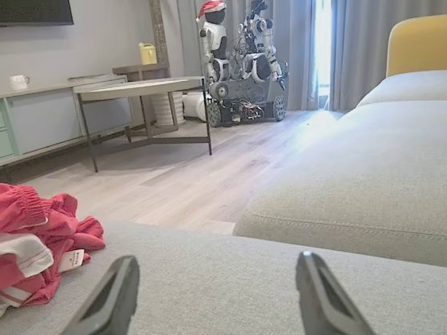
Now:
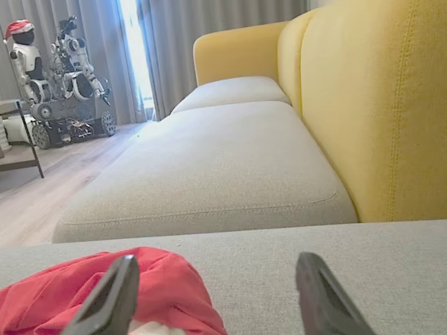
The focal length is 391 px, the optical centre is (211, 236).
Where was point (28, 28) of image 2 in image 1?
[221, 7]
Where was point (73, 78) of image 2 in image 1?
[254, 60]
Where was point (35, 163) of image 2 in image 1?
[206, 139]
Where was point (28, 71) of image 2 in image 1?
[213, 49]
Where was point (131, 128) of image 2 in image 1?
[301, 115]
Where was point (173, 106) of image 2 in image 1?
[356, 97]
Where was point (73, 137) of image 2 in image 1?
[243, 118]
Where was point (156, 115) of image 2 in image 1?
[329, 104]
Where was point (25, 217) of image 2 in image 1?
[191, 191]
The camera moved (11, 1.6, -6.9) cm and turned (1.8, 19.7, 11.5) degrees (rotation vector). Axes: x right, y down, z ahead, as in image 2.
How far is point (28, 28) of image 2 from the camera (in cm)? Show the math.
Same point in image 1: (221, 7)
Lens distortion: small
Without the rotation = (221, 7) rotated by (-1.8, -19.7, -11.5) degrees = (35, 24)
Shift in x = 35 - 28 = 7 px, too small to triangulate
Depth by eye: about 341.7 cm
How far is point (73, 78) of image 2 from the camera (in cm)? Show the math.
Same point in image 1: (254, 60)
Lens distortion: small
Without the rotation = (254, 60) rotated by (-1.8, -19.7, -11.5) degrees = (83, 77)
Shift in x = 83 - 73 = 10 px
Pixels from centre = 83 - 211 = -128 px
Depth = (focal length * move right - pixels from centre * move ahead) / shift = (391 * 11 - (-128) * (-6.9)) / 10 = (4301 - 883.2) / 10 = 3417.8 / 10 = 341.8 cm
